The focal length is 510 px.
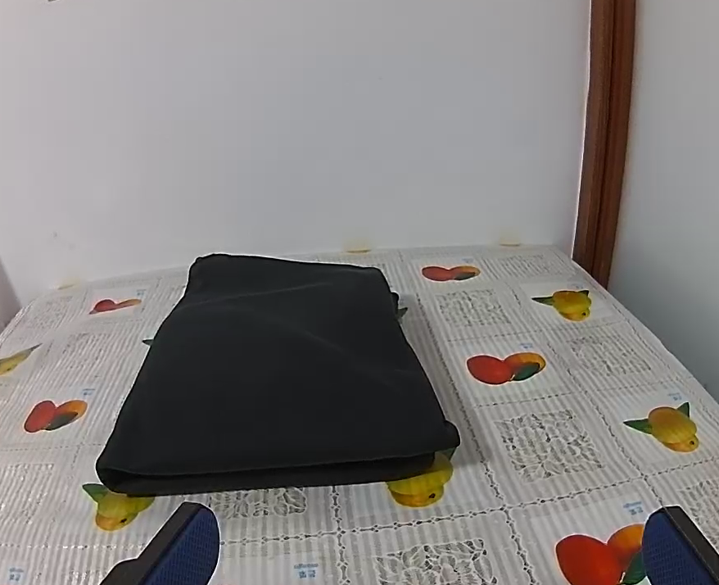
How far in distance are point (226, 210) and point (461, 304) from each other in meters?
0.387

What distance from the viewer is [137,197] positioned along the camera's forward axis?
0.733 metres

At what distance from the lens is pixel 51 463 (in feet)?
1.314

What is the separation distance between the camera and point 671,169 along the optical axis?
589mm

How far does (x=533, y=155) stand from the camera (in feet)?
2.479

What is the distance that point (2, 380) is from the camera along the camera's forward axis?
0.527m

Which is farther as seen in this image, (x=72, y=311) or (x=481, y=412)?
(x=72, y=311)

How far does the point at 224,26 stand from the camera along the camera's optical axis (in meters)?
0.641

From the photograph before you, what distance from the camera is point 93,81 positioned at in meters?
0.648

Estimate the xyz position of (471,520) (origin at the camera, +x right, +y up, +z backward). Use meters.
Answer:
(0.077, -0.161, -0.325)

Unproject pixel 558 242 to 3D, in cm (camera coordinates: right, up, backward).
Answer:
(33.9, 9.2, -82.2)

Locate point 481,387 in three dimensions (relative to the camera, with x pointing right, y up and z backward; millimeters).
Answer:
(117, -90, -468)

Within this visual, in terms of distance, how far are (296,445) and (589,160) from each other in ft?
2.164

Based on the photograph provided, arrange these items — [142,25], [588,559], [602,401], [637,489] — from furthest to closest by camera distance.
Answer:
[142,25], [602,401], [637,489], [588,559]

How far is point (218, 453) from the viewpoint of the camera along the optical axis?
0.347 m

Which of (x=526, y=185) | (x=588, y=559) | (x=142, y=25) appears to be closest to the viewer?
(x=588, y=559)

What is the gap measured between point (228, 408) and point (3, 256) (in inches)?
26.36

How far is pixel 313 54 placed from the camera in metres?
0.672

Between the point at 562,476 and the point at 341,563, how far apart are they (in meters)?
0.185

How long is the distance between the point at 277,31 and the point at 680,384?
68.9 centimetres

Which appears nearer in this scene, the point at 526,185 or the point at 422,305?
the point at 422,305

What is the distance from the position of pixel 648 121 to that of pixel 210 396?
0.679 m

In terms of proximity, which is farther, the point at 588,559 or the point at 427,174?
the point at 427,174
